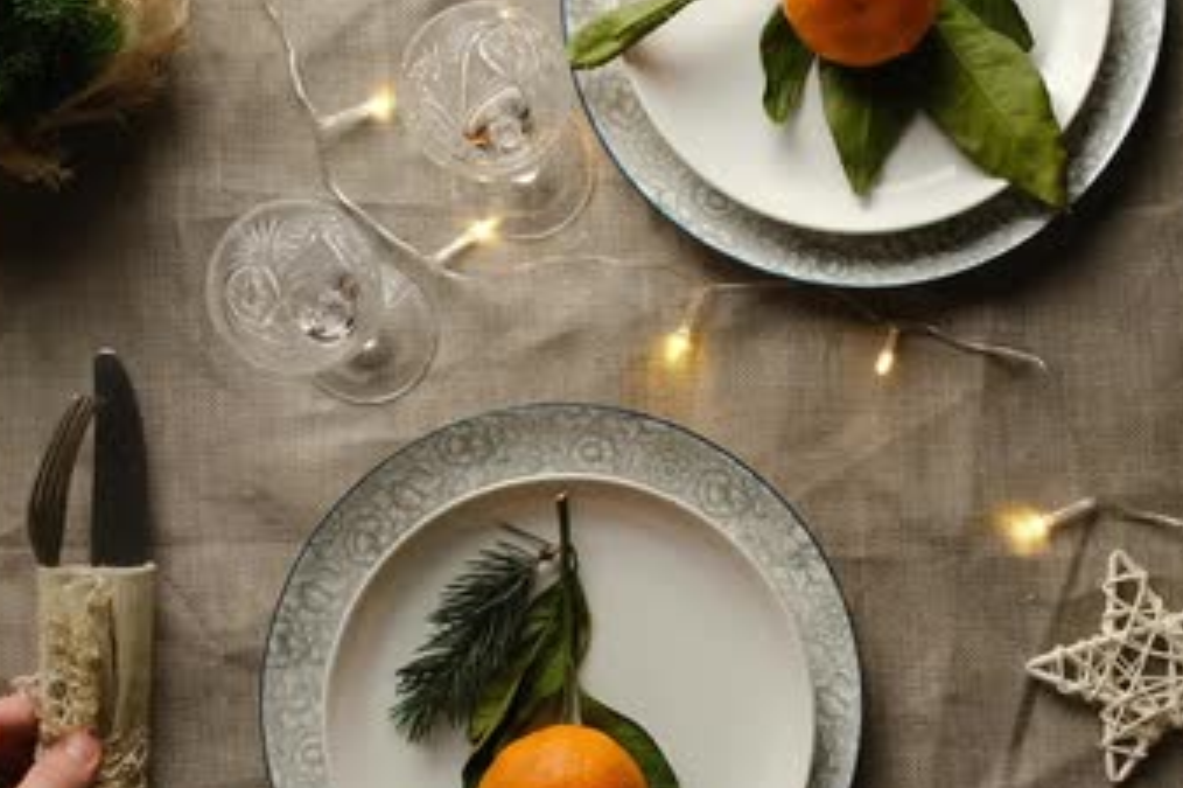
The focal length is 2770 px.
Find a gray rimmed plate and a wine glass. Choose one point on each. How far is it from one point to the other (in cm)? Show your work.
Gray rimmed plate: pixel (358, 751), depth ≈ 123.2 cm
Wine glass: pixel (498, 113), depth ≈ 126.2 cm
Difference across the image ≈ 29.4 cm
Depth difference = 126.2 - 123.2 = 3.0 cm
Total distance = √(difference across the image² + depth difference²) = √(29.4² + 3.0²) = 29.6 cm
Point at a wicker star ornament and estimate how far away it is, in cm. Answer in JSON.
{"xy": [1149, 667], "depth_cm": 124.7}
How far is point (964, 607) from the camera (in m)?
1.247
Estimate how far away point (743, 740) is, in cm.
123.1
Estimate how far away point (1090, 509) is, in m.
1.247
